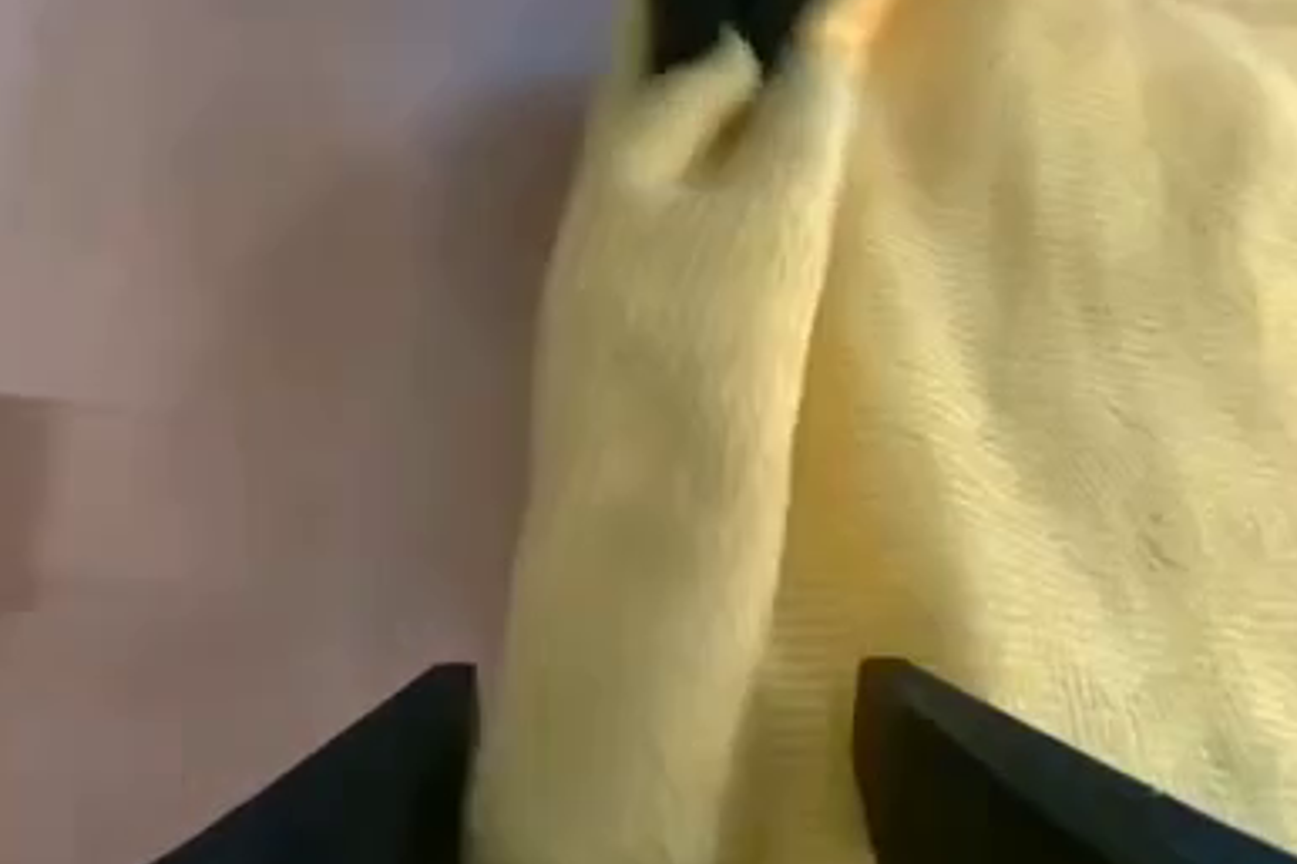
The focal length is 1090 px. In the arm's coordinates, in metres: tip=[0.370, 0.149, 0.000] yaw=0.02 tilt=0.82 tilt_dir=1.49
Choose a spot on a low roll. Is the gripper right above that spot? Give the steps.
Low roll: at (656, 519)
Where the gripper would land: (668, 707)
Offset right in the picture ≈ -0.002 m
Offset up in the picture ≈ 0.016 m
Picture right, in the arm's axes = (cos(yaw), sin(yaw)) = (cos(0.02), sin(0.02)) = (1.000, 0.020)
Picture up, in the arm's axes = (-sin(yaw), cos(yaw)) = (-0.020, 1.000)
Move = offset right · picture right + offset up · picture up = -0.002 · (1.000, 0.020) + 0.016 · (-0.020, 1.000) = (-0.002, 0.016) m
New position = tip + move = (0.370, 0.149) + (-0.002, 0.016) = (0.368, 0.165) m
Length of the move = √((-0.002)² + 0.016²) = 0.016 m
Lined up (within 0.02 m)? 0.016 < 0.02, so yes
